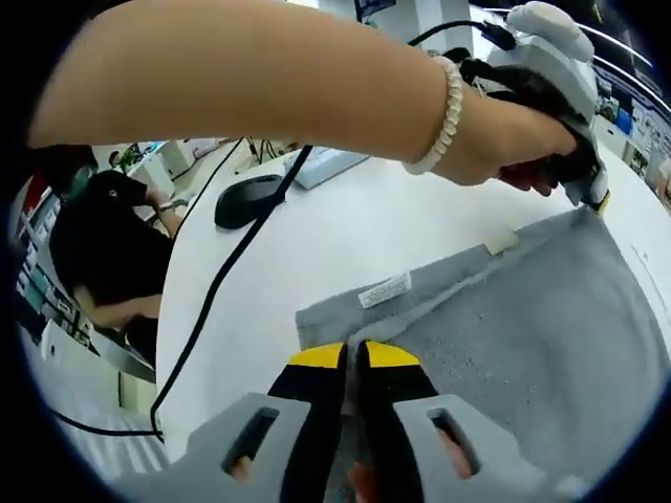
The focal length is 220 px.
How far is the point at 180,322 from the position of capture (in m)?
0.163

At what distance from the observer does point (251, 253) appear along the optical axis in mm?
208

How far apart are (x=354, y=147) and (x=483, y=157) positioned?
5.9 cm

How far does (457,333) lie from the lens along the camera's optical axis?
0.402 ft

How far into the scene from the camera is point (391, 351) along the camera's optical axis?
3.77 inches

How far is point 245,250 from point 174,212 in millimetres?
535

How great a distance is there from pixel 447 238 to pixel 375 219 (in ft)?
0.225

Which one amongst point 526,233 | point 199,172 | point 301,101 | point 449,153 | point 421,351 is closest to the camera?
point 301,101

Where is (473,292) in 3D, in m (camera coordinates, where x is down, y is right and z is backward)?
(0.035, 0.091, -0.139)

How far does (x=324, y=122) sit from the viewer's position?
0.068 meters

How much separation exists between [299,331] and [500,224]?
201mm

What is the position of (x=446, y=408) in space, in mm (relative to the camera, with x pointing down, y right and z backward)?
(50, 30, -49)

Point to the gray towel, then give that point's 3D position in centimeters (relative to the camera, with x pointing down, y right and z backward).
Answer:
[525, 346], at (6.9, 12.1, -10.2)

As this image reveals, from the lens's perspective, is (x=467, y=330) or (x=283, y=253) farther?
(x=283, y=253)

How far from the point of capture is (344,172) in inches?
10.94

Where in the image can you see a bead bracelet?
[449,114]

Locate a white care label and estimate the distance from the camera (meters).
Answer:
[384, 290], 0.137 meters

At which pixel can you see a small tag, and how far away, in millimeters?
(501, 243), 163 millimeters

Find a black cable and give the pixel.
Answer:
(219,281)

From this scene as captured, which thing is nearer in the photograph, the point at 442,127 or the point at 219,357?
the point at 442,127

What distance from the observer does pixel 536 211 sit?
0.178 meters

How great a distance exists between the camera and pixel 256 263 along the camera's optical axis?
197 mm

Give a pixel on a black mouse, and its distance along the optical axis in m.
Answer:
(250, 199), 0.229 m
